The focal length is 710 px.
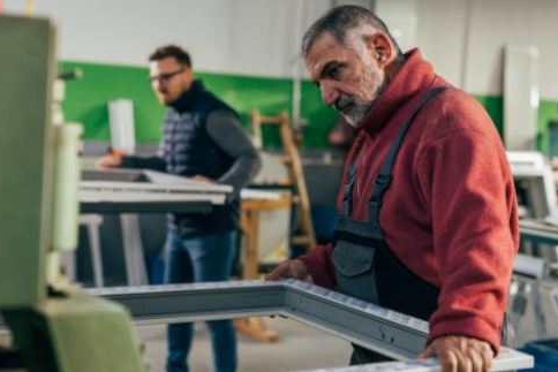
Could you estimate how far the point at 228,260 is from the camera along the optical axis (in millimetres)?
3235

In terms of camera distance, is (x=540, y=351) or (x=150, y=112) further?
(x=150, y=112)

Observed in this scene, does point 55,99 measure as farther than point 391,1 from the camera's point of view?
No

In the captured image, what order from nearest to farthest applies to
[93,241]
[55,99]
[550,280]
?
1. [55,99]
2. [550,280]
3. [93,241]

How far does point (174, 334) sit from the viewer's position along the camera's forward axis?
3.27 m

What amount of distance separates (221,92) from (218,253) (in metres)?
2.93

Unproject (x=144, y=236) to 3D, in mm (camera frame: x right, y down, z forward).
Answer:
(-1059, 400, 5588)

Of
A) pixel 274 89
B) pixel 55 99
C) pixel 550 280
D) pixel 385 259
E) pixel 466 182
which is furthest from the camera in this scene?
pixel 274 89

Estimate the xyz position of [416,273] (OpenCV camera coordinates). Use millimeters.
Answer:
(274, 174, 1410)

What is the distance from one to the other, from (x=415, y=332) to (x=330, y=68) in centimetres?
59

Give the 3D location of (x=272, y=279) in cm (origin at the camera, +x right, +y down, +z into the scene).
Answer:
(-1, 22, 167)

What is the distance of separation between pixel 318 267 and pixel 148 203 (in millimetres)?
1162

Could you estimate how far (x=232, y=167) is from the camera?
3219 mm

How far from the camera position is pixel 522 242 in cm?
449

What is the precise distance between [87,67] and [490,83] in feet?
13.5

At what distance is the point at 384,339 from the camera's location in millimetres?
1367

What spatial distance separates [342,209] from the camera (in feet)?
5.33

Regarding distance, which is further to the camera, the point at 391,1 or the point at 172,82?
the point at 391,1

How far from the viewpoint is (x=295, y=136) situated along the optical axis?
20.0 feet

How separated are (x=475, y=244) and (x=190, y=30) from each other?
4837 mm

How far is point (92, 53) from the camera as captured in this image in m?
5.35

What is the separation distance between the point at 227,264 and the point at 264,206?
1819mm

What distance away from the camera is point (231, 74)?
234 inches
